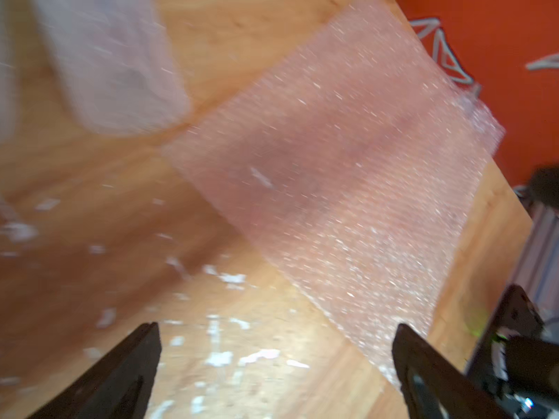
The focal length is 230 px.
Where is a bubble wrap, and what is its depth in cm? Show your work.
Position in the image: (339, 160)
Endpoints: (266, 73), (453, 258)
Size in pixels = sqrt((453 - 266)^2 + (258 - 73)^2) = 263 px
Real size ≈ 31.2 cm
Distance from the camera = focal length * real size / size in pixels = 230 * 31.2 / 263 = 27.3 cm
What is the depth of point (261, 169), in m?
0.23
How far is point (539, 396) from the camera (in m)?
0.26
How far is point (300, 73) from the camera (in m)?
0.28
